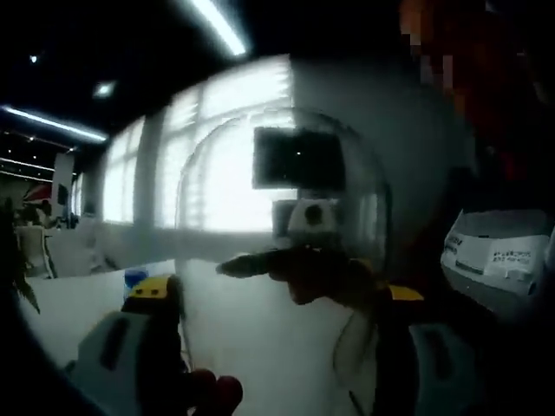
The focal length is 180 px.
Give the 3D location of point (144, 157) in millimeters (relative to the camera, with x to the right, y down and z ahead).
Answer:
(-2009, -646, 2073)

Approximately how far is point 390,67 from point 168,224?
2.86 metres

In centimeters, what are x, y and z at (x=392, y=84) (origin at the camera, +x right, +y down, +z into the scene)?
(99.0, -104.9, 117.3)

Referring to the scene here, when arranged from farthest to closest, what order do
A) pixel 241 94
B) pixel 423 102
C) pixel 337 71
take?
pixel 241 94, pixel 337 71, pixel 423 102

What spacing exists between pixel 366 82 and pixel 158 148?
2.55 metres

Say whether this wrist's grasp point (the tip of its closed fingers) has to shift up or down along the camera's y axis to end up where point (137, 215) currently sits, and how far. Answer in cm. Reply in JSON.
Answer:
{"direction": "down", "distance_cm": 14.4}

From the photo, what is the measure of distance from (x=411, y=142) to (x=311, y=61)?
1.26 m

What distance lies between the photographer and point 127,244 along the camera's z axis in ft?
6.66

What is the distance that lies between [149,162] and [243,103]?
1539mm

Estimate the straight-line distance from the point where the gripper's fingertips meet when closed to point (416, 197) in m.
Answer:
1.36

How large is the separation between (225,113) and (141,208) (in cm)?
167.6

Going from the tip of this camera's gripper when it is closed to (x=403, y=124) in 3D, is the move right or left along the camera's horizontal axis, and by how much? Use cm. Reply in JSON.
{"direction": "right", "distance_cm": 97.0}

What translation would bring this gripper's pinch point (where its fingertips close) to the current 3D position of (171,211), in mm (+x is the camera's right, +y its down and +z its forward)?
(-1232, 66, 1658)

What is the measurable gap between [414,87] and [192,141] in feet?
7.79

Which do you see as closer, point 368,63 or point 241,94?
point 368,63

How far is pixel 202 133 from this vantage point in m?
1.79

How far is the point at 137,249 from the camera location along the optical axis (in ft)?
6.31

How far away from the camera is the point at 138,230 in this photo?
6.397 feet

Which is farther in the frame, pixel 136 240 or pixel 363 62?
pixel 136 240

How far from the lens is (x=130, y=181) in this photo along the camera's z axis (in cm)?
213.5

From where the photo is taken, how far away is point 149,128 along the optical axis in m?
2.13

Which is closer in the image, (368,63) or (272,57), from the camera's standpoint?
(368,63)

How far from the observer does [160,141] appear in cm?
199.3

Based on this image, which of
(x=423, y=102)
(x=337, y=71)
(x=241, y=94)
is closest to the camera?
(x=423, y=102)

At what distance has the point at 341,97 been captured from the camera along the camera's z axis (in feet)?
4.42

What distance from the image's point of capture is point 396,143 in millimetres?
1150

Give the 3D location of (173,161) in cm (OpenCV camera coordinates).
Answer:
(-129.3, -47.3, 187.0)
